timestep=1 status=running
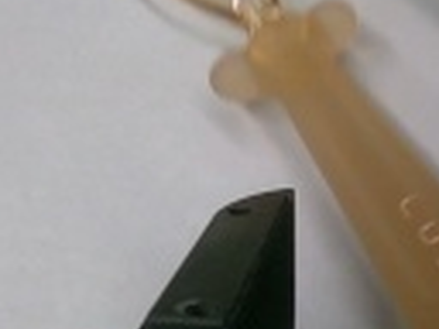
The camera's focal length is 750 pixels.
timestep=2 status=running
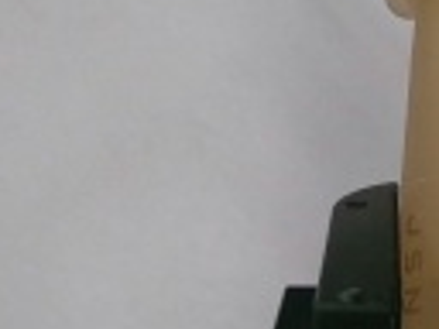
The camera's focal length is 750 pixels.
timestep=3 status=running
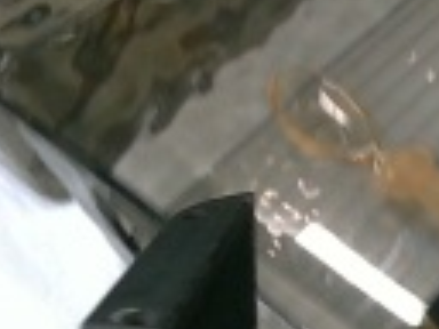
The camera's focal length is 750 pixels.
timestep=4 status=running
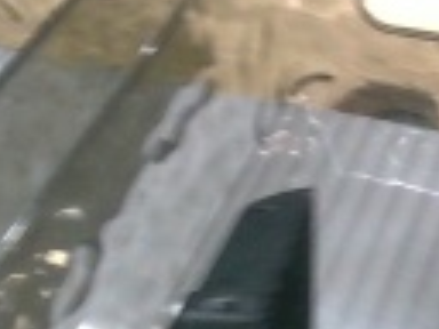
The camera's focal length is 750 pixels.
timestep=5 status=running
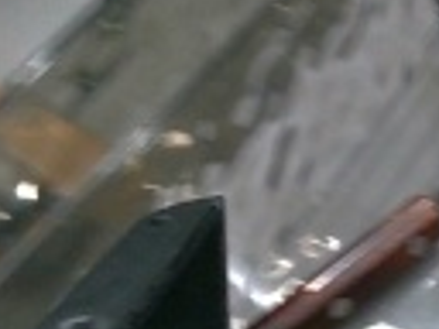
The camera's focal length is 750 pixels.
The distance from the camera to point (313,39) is 0.251 metres.
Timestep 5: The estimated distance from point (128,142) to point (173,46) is 0.029 metres.
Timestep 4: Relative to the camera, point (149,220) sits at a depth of 0.262 metres.
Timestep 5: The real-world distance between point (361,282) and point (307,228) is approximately 0.031 metres.
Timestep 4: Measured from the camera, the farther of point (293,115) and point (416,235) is point (293,115).
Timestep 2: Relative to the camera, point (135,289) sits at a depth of 0.154 metres.
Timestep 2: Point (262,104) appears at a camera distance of 0.168 metres.
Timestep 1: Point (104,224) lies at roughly 0.130 metres from the camera.
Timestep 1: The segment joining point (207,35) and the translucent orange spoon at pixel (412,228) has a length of 0.055 metres.
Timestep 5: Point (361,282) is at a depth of 0.198 metres.
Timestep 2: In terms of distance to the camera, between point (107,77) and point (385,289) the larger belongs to point (107,77).
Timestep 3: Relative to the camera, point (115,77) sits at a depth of 0.258 metres.
